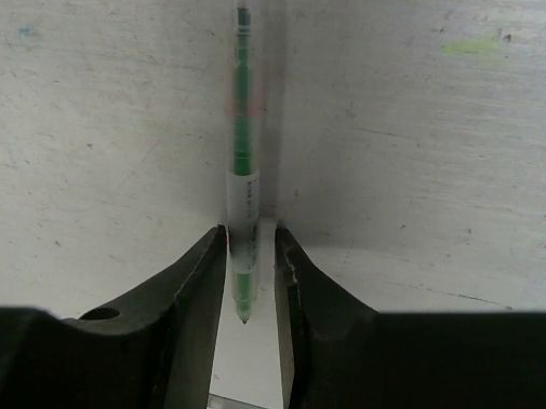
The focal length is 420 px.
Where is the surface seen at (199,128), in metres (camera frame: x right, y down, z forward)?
(-0.022, -0.022, 0.124)

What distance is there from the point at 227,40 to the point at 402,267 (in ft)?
0.308

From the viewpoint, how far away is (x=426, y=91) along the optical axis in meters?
0.100

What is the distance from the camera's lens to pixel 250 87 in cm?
10.8

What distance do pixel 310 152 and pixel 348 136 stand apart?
0.012 m

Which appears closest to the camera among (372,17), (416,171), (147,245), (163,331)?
(163,331)

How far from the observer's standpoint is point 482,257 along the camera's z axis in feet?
0.440

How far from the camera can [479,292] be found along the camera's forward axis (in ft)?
0.480

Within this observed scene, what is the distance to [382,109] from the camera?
0.106 m

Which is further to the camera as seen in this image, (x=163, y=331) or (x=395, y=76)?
(x=395, y=76)

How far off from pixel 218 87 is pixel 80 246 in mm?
114

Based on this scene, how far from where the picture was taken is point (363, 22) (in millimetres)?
92

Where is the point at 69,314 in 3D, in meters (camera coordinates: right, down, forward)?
(-0.117, 0.064, 0.243)

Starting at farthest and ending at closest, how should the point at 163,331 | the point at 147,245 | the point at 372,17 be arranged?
the point at 147,245 → the point at 372,17 → the point at 163,331

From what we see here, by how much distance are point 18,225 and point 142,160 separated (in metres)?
0.088

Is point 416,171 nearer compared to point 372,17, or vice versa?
point 372,17

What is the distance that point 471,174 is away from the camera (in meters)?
0.113

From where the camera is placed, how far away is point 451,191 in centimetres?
11.9

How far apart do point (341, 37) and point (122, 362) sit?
0.263 ft

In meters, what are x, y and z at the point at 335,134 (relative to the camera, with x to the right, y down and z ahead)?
(0.017, -0.019, 0.115)

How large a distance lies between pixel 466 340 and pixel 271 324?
0.551ft

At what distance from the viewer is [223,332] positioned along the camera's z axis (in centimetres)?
21.3
